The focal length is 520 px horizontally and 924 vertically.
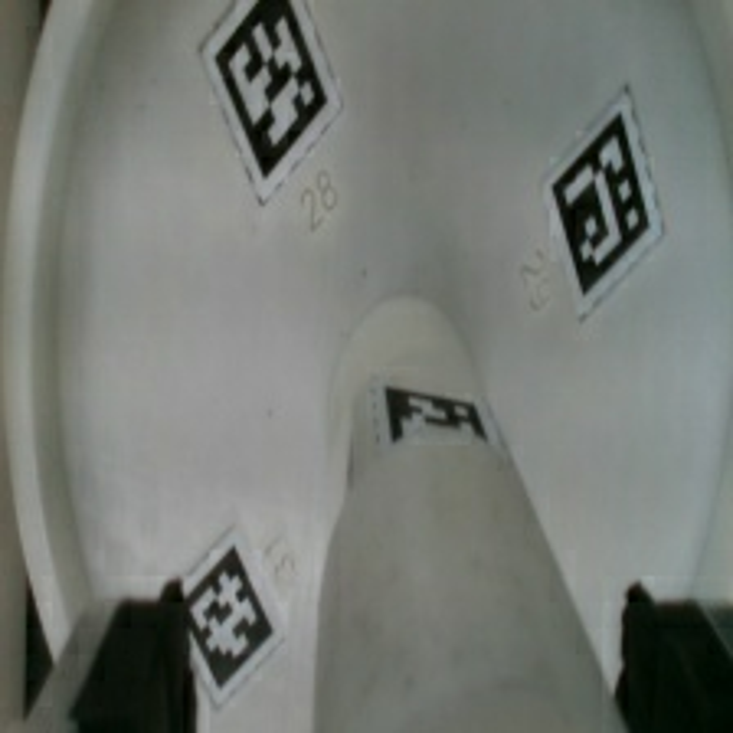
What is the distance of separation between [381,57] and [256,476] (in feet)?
0.239

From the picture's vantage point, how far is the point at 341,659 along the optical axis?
6.8 cm

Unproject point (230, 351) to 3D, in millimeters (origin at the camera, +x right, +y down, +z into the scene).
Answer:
(-38, -1, 141)

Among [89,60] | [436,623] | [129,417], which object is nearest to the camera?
[436,623]

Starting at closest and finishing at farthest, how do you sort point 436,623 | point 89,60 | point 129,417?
point 436,623 < point 89,60 < point 129,417

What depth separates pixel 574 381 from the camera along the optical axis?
0.478ft

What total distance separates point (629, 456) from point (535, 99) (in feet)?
0.213

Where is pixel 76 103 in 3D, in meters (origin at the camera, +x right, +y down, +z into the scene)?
(-0.070, -0.034, 0.123)

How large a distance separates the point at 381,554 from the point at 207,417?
0.280 ft

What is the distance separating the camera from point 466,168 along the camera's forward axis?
0.442 feet

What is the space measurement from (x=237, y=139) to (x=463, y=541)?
9.0 cm

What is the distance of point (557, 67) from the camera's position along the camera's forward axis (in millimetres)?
131

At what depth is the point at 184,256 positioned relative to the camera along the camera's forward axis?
0.446 feet

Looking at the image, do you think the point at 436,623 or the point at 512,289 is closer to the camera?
the point at 436,623

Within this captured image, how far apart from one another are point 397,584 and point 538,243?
0.295 ft

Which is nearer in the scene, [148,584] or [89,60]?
[89,60]

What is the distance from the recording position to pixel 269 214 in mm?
135

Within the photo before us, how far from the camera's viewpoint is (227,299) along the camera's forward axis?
138 mm

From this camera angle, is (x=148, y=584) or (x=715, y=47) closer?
(x=715, y=47)

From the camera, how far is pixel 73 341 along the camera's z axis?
138 millimetres

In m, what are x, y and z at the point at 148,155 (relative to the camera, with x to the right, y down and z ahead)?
(-0.056, -0.029, 0.131)

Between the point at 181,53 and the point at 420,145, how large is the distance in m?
0.061

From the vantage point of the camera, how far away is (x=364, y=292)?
139mm
